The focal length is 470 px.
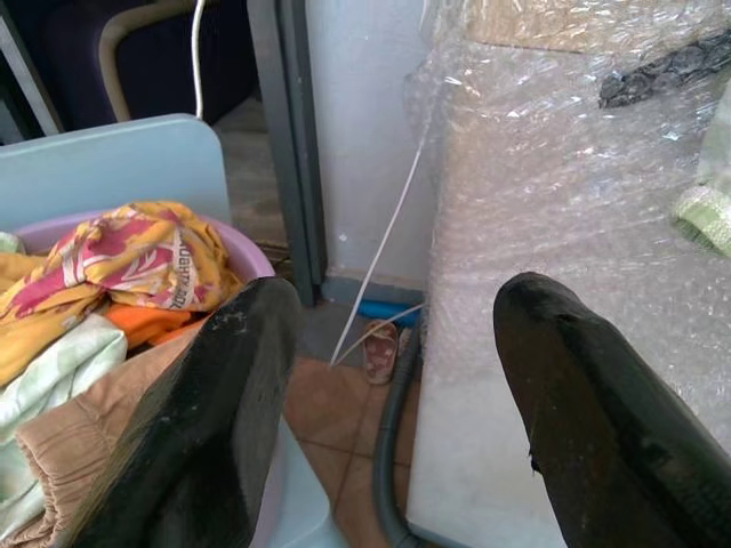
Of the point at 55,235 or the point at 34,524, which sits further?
the point at 55,235

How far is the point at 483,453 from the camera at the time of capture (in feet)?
1.658

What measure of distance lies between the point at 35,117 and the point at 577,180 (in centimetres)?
135.1

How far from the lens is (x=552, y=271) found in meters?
0.293

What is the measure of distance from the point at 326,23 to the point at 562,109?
69.8 centimetres

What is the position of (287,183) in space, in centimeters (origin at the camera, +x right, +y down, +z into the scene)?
(-17.0, -18.1, 95.1)

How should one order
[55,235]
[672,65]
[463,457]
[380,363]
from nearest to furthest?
[672,65] → [55,235] → [463,457] → [380,363]

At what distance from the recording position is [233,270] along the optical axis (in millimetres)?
447

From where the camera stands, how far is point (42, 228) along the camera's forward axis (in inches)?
17.58

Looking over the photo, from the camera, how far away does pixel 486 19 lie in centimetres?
24.3

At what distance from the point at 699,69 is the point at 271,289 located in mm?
236

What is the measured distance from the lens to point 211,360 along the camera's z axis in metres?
0.067

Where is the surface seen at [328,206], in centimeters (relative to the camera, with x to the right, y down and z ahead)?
(-9.1, -14.3, 101.5)

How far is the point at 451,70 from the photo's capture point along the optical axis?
0.269 metres

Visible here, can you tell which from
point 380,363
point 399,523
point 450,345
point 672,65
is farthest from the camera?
point 380,363

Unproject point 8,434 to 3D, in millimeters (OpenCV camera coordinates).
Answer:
(-202, 91, 257)

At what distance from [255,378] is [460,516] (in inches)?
27.21

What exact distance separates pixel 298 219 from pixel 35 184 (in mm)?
561

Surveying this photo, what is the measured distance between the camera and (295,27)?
0.800m

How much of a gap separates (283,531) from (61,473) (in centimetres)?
36.0

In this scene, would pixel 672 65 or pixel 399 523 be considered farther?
pixel 399 523

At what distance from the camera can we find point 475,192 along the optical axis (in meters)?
0.296

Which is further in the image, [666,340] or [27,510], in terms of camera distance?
[666,340]
